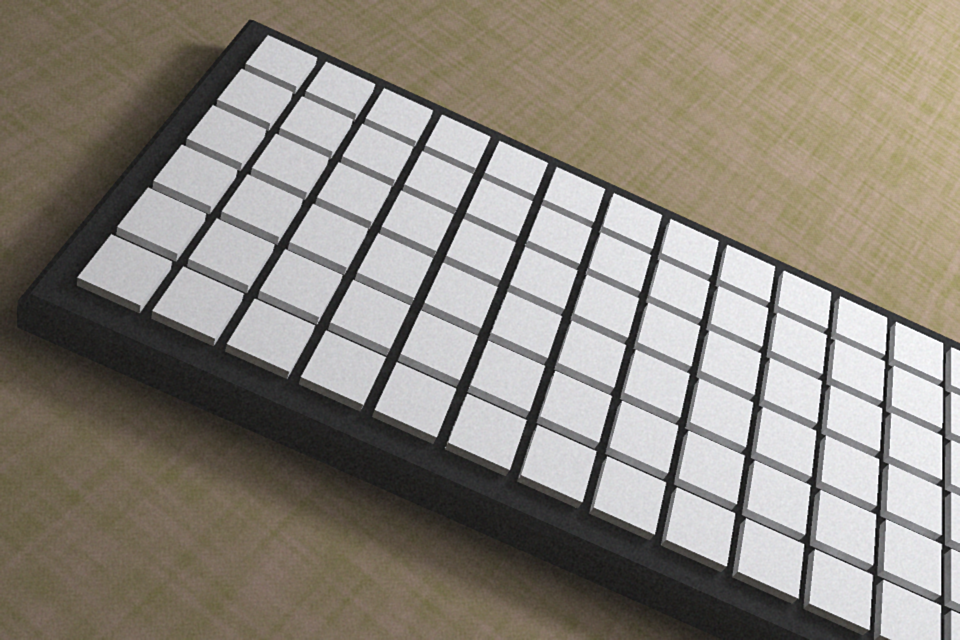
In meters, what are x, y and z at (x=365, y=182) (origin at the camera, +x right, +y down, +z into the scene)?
(-0.032, -0.038, 0.321)

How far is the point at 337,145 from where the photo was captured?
1.078 ft

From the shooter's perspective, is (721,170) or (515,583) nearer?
(515,583)

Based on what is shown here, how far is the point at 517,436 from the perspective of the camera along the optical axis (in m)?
0.283

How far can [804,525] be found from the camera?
0.294 meters

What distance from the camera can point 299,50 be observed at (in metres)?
0.348

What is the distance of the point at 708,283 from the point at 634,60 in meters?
0.125

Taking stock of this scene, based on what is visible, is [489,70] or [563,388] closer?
[563,388]

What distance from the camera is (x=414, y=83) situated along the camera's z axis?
38.2 centimetres

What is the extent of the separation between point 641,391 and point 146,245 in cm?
13.1

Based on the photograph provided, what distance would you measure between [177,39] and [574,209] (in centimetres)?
13.4

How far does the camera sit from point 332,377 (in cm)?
27.7

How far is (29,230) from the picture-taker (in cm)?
29.7

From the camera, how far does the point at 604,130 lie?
0.398 m

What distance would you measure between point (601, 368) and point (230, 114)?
0.124 meters

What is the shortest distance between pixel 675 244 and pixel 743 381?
0.163ft

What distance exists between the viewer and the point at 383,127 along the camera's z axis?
339 millimetres

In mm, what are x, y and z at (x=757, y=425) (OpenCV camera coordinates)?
(75, 28, 313)

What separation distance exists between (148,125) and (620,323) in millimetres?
146

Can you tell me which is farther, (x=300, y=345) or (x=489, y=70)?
(x=489, y=70)

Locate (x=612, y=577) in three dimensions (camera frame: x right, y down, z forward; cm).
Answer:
(3.2, 6.2, 27.8)
